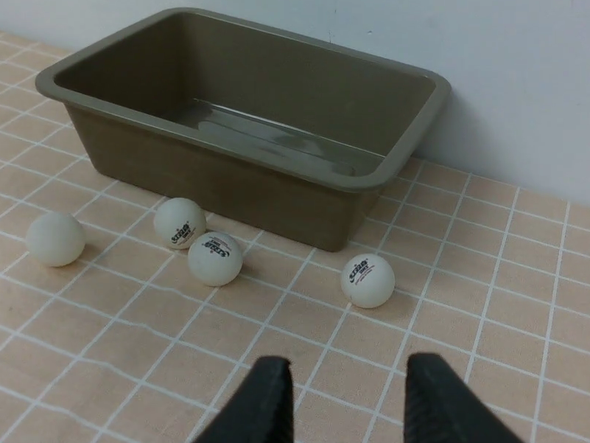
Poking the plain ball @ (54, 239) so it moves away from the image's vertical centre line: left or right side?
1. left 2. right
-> 2
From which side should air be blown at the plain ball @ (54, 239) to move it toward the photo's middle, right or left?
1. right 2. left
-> 2
